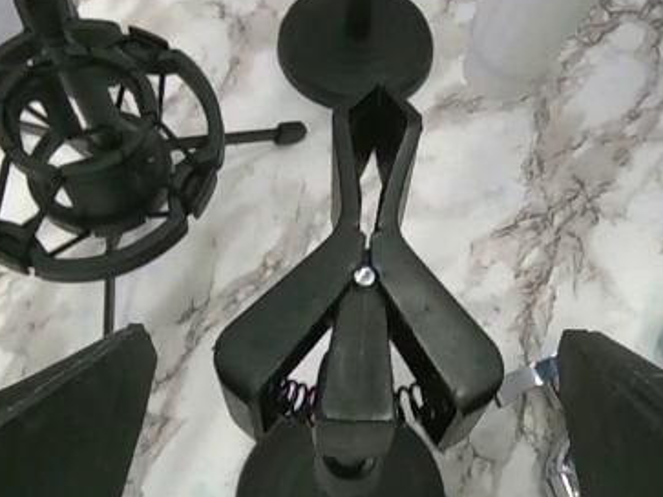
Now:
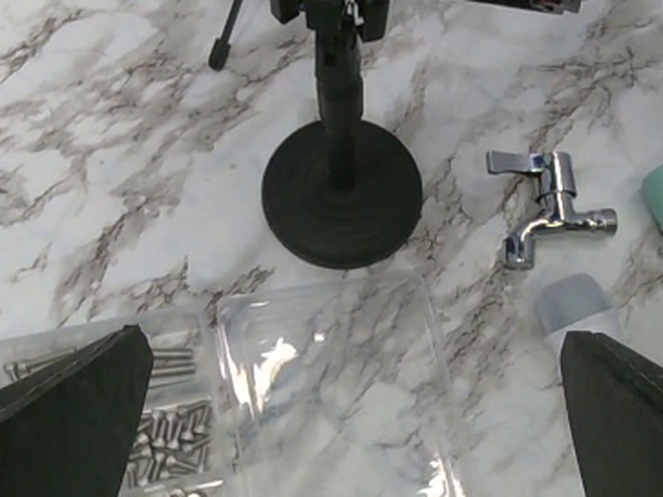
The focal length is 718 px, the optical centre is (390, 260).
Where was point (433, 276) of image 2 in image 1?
out of view
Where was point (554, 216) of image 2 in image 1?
hidden
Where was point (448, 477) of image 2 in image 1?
out of view
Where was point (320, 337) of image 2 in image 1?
out of view
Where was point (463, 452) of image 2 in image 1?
out of view
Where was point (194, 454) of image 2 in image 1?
out of view
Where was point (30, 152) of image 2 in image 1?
out of view
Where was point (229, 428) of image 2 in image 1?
out of view
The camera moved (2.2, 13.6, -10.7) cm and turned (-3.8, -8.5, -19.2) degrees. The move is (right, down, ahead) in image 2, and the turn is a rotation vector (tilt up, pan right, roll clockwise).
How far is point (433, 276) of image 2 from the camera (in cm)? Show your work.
Match in image 1: out of view, so can't triangulate
Depth by eye ≈ 48.5 cm
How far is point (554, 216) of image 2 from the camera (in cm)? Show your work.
Match in image 1: hidden, so can't triangulate
Depth by eye ≈ 48.5 cm
